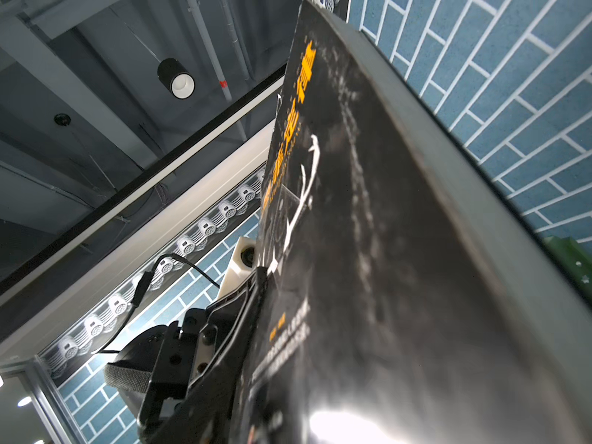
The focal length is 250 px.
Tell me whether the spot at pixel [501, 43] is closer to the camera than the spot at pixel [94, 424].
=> Yep
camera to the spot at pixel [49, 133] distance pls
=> Roughly 211.8 centimetres
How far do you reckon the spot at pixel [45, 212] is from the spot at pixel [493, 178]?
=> Roughly 271.1 centimetres
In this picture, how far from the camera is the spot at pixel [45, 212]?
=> Roughly 198.8 centimetres
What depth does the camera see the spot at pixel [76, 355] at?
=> Roughly 70.8 centimetres
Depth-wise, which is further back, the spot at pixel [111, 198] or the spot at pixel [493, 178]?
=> The spot at pixel [111, 198]
